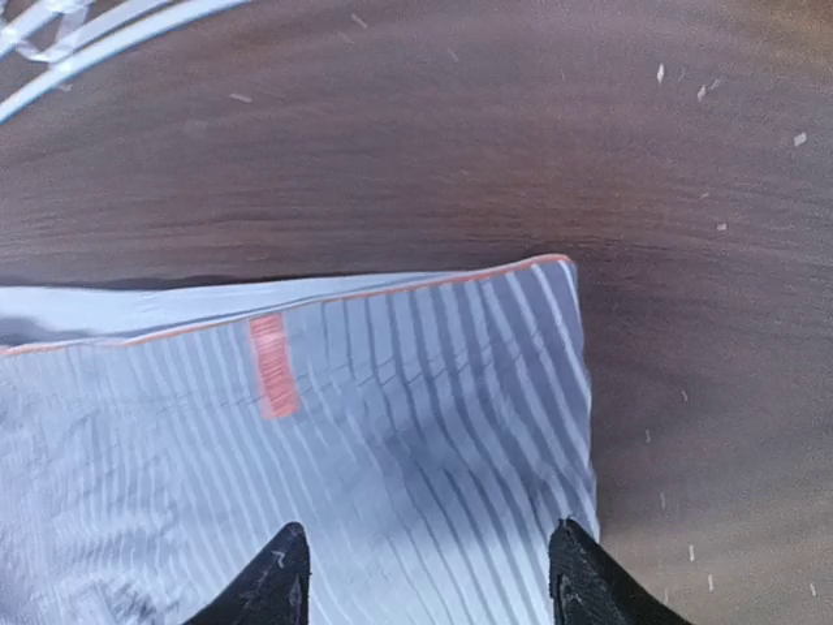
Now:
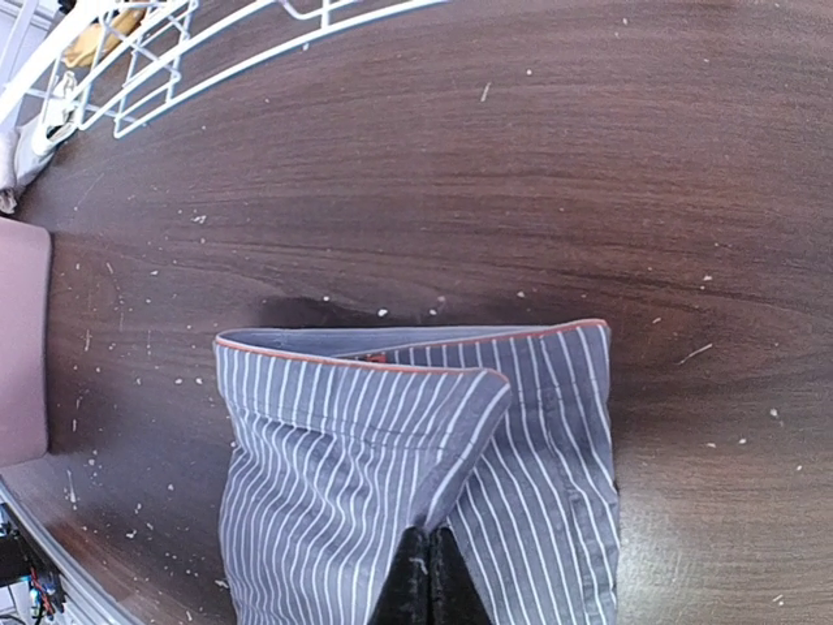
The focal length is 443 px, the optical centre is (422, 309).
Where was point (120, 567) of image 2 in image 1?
out of view
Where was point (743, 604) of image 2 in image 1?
out of view
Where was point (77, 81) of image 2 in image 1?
out of view
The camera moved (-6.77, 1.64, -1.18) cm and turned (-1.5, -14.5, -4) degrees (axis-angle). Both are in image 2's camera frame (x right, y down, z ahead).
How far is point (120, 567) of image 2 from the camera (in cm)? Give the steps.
Match in image 1: out of view, so can't triangulate
Depth by eye ≈ 25.5 cm
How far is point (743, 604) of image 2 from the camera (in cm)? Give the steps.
Match in image 1: out of view, so can't triangulate
Depth by eye ≈ 11.7 cm
